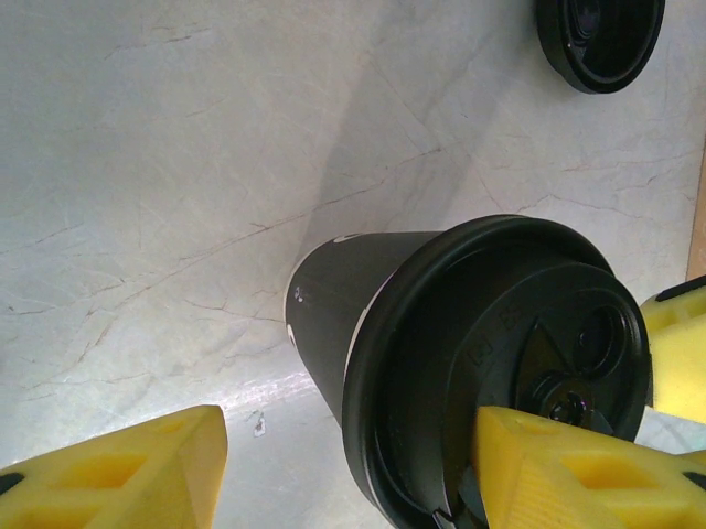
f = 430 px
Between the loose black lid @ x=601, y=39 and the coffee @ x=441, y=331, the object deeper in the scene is the loose black lid.
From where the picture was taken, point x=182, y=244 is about 17.6 cm away.
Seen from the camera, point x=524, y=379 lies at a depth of 9.7 cm.
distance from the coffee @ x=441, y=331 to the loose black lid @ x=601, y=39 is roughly 23.9 cm
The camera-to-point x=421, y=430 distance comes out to 9.2 cm.
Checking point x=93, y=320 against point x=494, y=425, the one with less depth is point x=494, y=425.
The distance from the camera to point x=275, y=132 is 18.4 cm.
